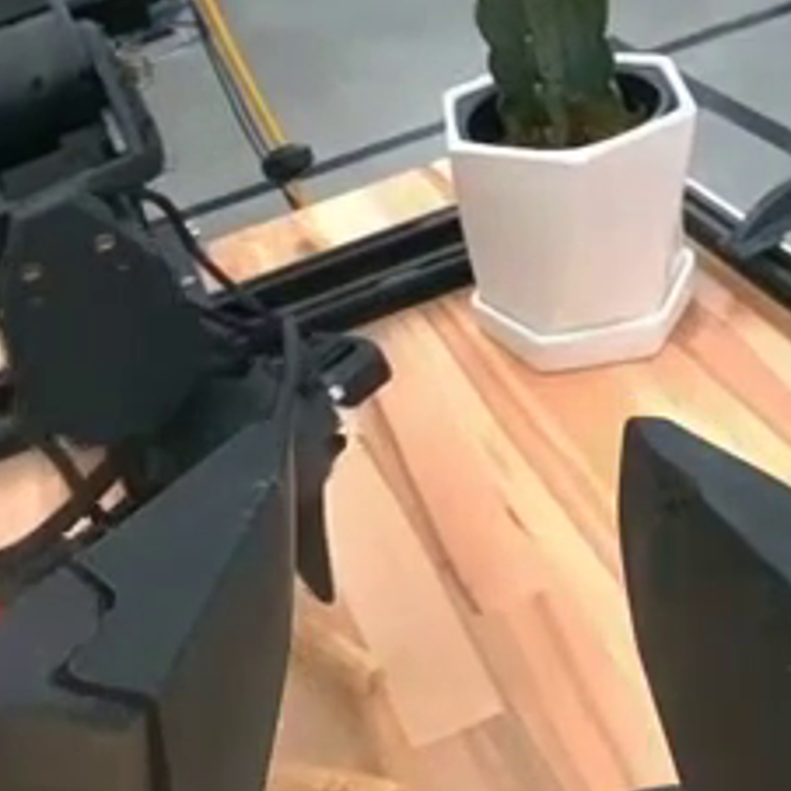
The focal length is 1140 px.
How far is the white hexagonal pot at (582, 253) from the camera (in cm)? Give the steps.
Real span ≈ 11.3 cm
Opposite edges: (468, 233), (679, 198)
Apparent span = √((679 − 468)² + (233 − 198)²) = 214 px
Distance = focal length × real span / apparent span = 1140 × 11.3 / 214 = 60.2 cm
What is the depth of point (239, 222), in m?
2.88
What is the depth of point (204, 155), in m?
3.27
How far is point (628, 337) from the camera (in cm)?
62.8
